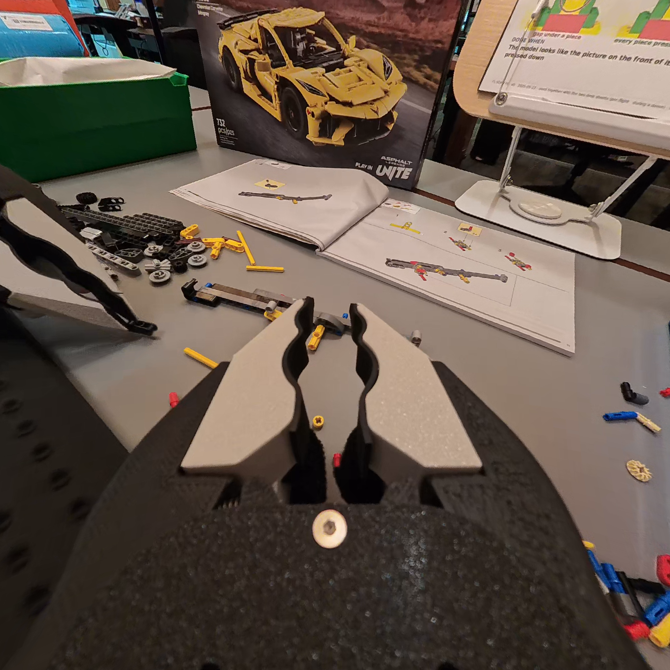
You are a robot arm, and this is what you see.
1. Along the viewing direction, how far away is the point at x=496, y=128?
284.3 centimeters
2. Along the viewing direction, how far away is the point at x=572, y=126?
30.4 centimeters
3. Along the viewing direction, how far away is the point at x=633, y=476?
18.4 centimeters
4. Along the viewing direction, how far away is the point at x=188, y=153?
51.3 centimeters
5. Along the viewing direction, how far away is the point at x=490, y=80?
33.4 centimeters
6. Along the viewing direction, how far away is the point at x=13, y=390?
17.2 centimeters
